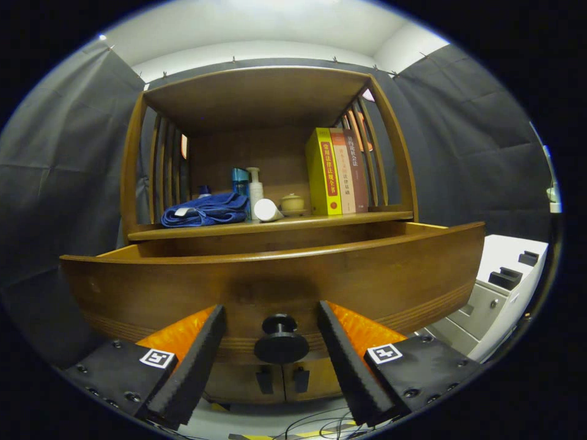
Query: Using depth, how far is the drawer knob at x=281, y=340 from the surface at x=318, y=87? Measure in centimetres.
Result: 59.5
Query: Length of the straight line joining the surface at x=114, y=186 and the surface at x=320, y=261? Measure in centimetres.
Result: 103.8
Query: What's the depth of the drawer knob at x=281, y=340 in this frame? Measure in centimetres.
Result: 10.8
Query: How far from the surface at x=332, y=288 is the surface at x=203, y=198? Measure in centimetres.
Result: 40.2
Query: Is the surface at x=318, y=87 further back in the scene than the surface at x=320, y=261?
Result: Yes.
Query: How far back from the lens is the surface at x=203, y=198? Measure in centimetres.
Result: 44.8
